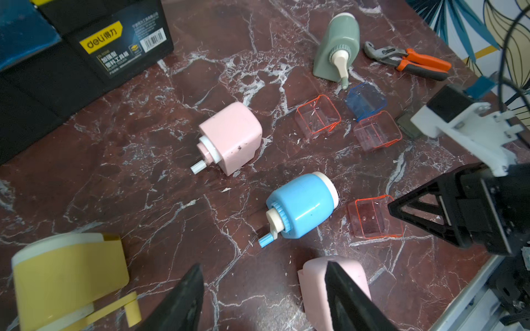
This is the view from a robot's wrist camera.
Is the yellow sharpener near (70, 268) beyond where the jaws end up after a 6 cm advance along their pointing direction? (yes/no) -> no
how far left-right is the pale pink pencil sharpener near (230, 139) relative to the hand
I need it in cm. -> Something like 4.0 cm left.
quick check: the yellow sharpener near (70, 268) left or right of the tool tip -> The yellow sharpener near (70, 268)? left.
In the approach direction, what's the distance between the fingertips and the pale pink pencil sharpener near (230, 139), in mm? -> That'd be 144 mm.
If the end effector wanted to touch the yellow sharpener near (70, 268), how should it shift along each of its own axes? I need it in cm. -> It's 16.7 cm left, 5.9 cm down and 4.2 cm forward in the gripper's frame.
